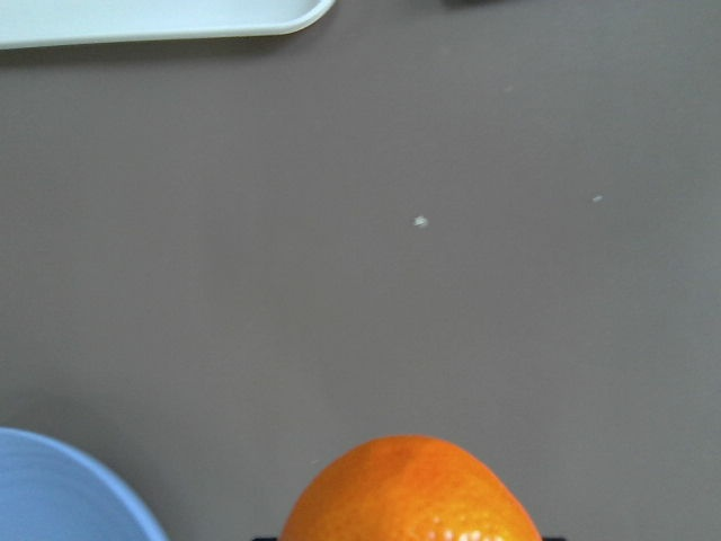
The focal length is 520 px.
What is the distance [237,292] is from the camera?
0.28 meters

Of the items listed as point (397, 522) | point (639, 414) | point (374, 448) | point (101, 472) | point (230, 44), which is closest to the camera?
point (397, 522)

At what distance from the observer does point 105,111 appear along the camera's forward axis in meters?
0.30

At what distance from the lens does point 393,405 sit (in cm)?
26.0

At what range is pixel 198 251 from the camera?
0.935 ft

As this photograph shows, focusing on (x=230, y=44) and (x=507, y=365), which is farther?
(x=230, y=44)

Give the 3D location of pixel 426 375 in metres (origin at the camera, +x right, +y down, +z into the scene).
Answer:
(0.032, 0.053, 0.258)

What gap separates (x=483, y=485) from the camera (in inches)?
6.24

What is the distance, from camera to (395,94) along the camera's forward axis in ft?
0.88

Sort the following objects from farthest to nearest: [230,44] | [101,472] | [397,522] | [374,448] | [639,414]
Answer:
[230,44] → [101,472] → [639,414] → [374,448] → [397,522]

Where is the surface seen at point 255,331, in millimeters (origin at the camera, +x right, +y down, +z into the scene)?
(-57, 34, 276)

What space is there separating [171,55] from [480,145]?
0.590ft

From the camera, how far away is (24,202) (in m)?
0.31

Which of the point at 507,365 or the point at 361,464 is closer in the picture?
the point at 361,464

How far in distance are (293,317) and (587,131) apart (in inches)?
6.75

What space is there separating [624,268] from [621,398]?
60 mm

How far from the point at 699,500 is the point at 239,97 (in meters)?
0.30

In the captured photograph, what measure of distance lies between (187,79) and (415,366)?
20.1 centimetres

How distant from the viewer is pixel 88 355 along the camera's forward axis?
295 millimetres

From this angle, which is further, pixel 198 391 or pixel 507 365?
pixel 198 391

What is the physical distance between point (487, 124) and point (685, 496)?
0.19 m

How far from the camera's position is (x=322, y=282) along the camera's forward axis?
271 mm

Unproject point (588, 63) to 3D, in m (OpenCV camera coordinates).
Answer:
(0.109, -0.098, 0.250)
